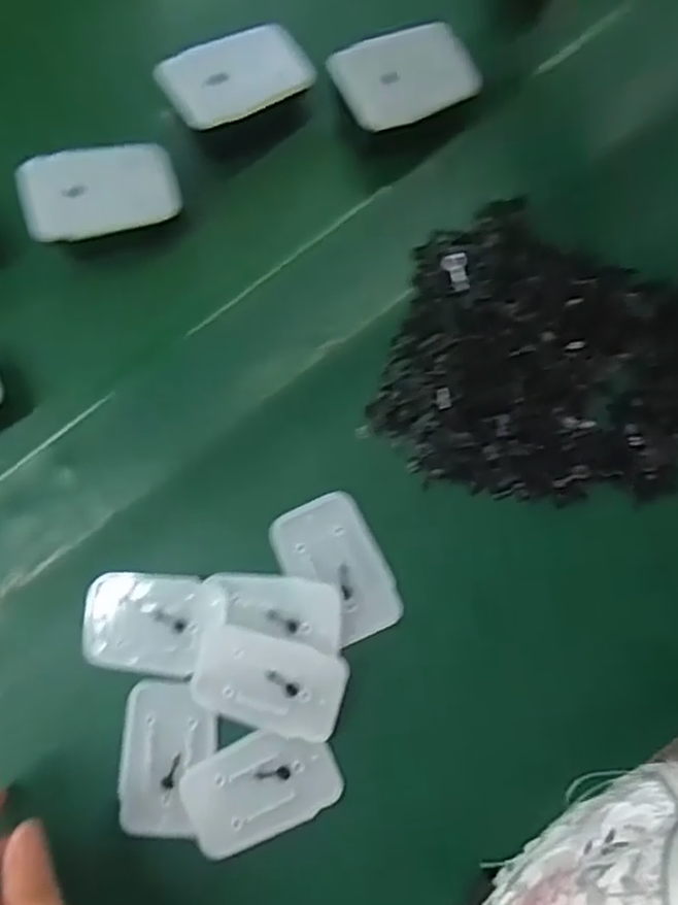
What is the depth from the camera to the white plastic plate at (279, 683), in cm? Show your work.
Edges: (195, 664), (341, 703)
True span across the view ≈ 7.2 cm
Span in the image = √((341 − 195)² + (703 − 664)²) = 151 px
Focal length ≈ 720 px
Depth = focal length × true span ÷ span in the image = 720 × 7.2 ÷ 151 = 34.3 cm
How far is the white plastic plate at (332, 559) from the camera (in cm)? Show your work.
Edges: (303, 504), (371, 636)
True span across the view ≈ 7.2 cm
Span in the image = √((371 − 303)² + (636 − 504)²) = 148 px
Depth = focal length × true span ÷ span in the image = 720 × 7.2 ÷ 148 = 35.0 cm
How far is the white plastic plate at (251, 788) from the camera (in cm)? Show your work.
Edges: (188, 820), (332, 752)
True span across the view ≈ 7.4 cm
Span in the image = √((332 − 188)² + (820 − 752)²) = 159 px
Depth = focal length × true span ÷ span in the image = 720 × 7.4 ÷ 159 = 33.5 cm
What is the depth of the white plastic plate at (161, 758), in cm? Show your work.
Edges: (177, 683), (159, 838)
True span across the view ≈ 7.4 cm
Span in the image = √((177 − 159)² + (838 − 683)²) = 156 px
Depth = focal length × true span ÷ span in the image = 720 × 7.4 ÷ 156 = 34.2 cm
